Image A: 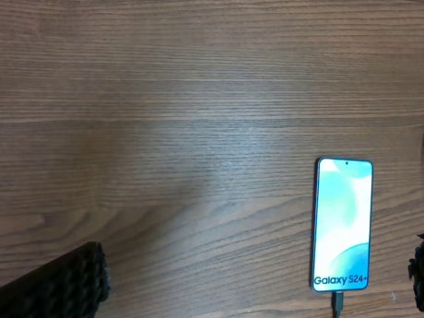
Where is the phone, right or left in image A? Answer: right
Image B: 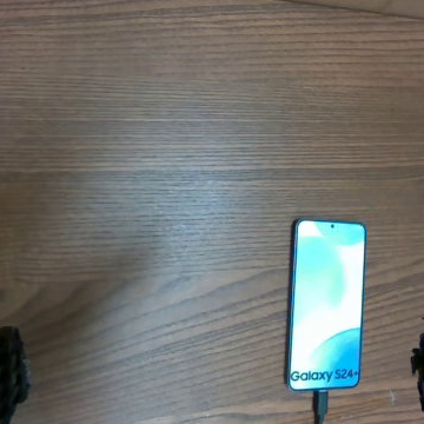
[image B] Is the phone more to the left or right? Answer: right
